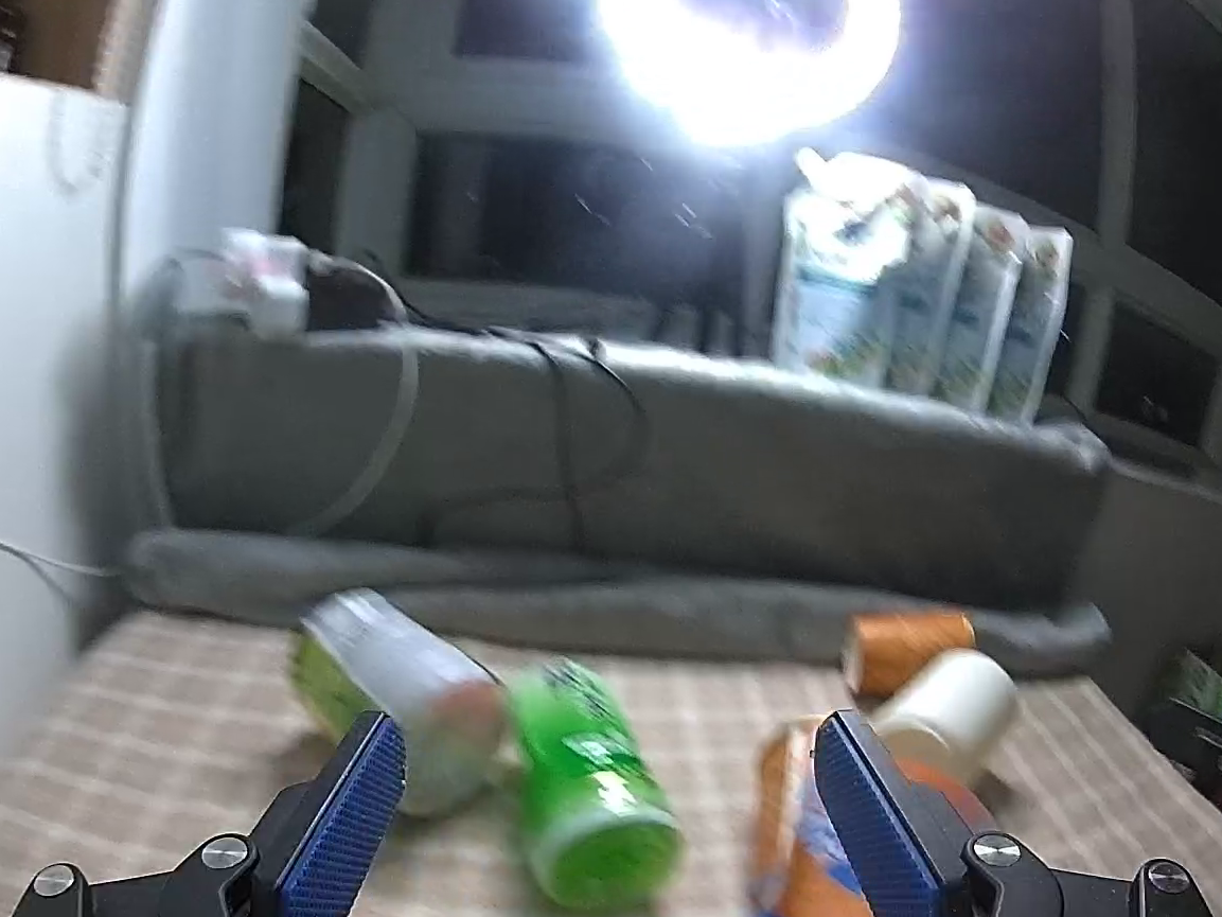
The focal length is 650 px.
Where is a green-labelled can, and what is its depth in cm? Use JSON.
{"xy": [602, 839], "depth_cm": 23.8}
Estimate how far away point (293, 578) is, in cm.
40.9
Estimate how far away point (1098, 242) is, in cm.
108.5
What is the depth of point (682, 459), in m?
0.448
